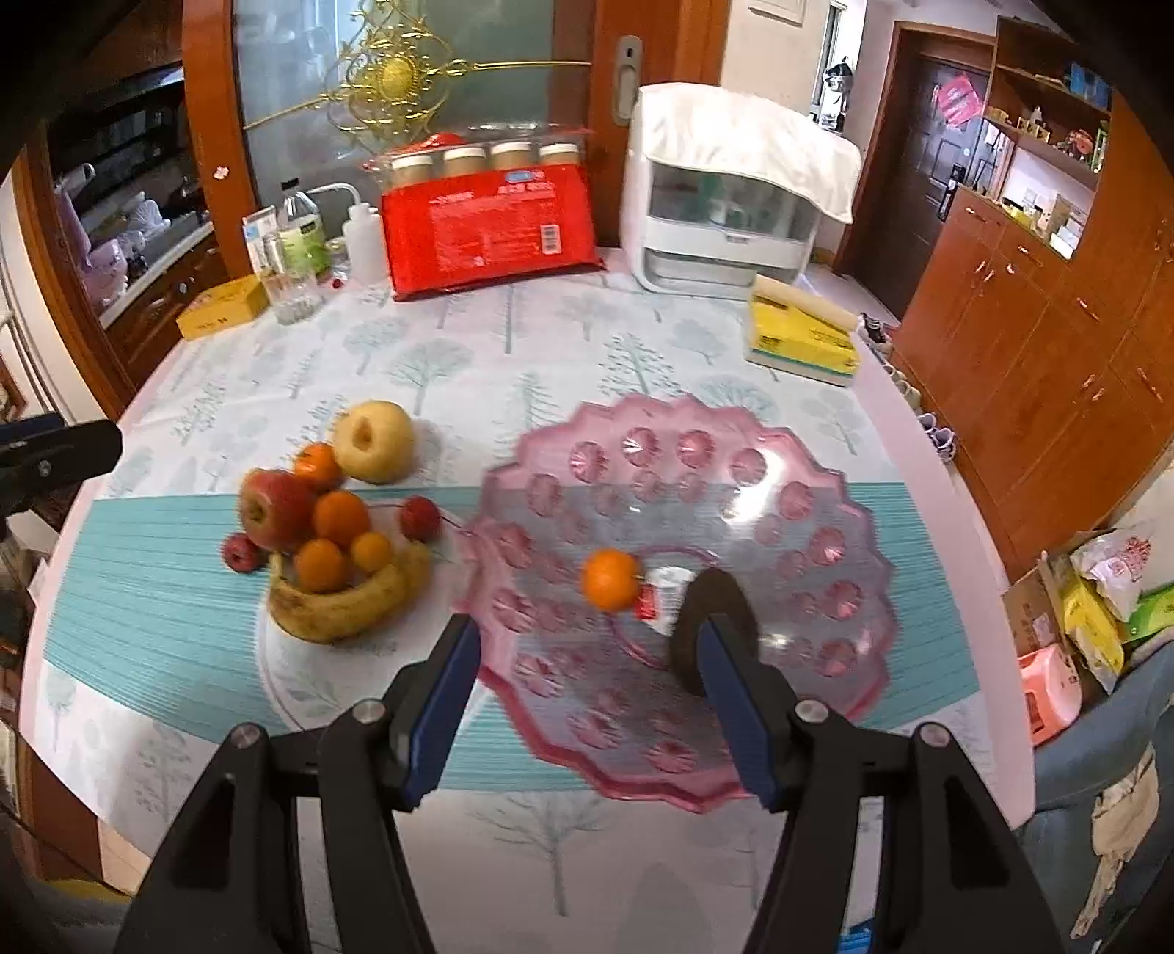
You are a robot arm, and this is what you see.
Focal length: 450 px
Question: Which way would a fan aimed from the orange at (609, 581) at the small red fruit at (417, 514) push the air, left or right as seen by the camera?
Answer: Left

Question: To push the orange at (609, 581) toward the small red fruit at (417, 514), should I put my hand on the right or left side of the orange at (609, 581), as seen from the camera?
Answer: Right

